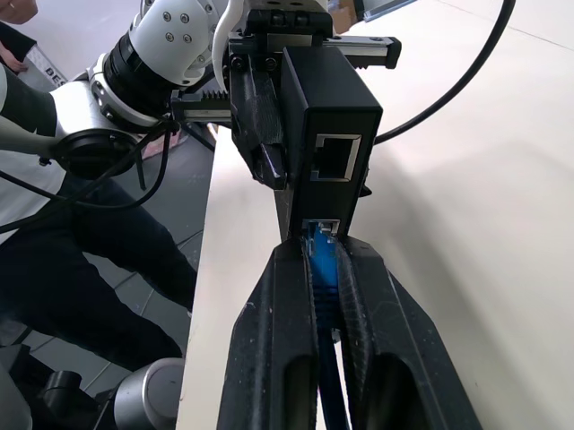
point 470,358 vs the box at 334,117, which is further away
point 470,358
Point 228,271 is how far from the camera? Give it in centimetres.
29.4
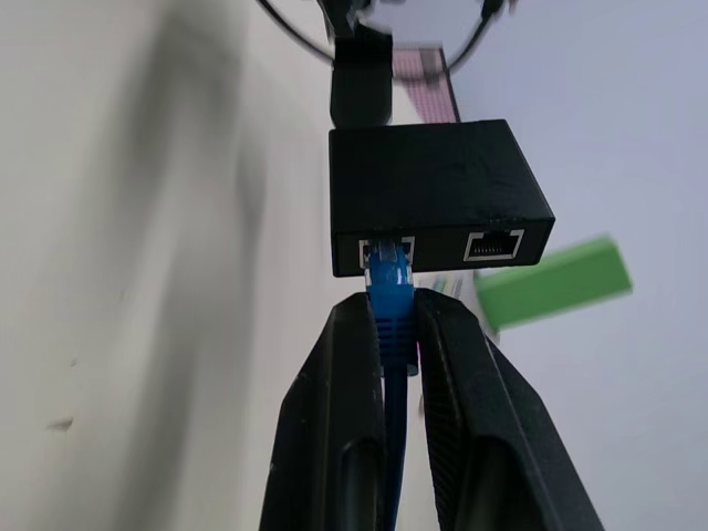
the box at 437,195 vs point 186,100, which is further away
point 186,100
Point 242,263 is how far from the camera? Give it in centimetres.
23.2
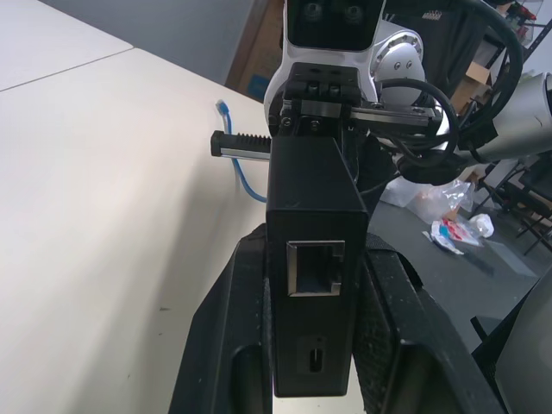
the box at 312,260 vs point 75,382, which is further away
point 75,382
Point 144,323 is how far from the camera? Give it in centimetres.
19.7
